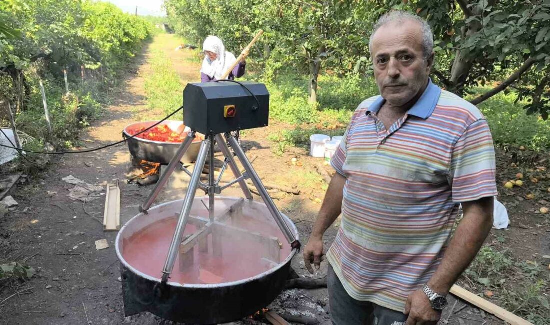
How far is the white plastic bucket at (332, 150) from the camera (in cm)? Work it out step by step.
Opposite edges: (336, 140), (326, 160)
True span ~ 34.8 cm
Span in the image = sqrt((336 - 326)**2 + (160 - 140)**2) = 22 px
Focal length ~ 370 px
Distance from the camera = focal length * true span / span in the image = 370 * 34.8 / 22 = 585.3 cm
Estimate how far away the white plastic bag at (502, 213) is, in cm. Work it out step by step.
Opposite edges: (495, 197), (494, 228)
True span ~ 34.6 cm
Span in the image = sqrt((495 - 494)**2 + (228 - 197)**2) = 31 px
Distance from the camera = focal length * true span / span in the image = 370 * 34.6 / 31 = 413.0 cm
